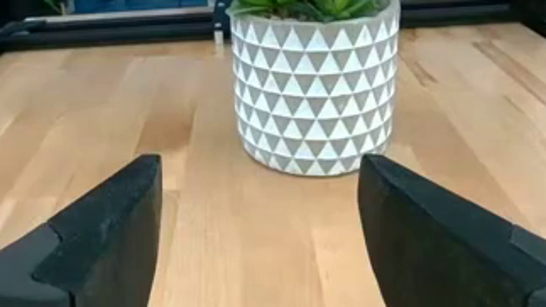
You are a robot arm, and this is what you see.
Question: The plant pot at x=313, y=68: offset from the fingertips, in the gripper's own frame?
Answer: right 2.6 in, down 2.9 in, forward 11.2 in

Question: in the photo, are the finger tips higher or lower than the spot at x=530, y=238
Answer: higher

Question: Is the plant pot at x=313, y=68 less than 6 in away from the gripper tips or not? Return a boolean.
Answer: false

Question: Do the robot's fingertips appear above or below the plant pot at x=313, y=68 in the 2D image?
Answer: below

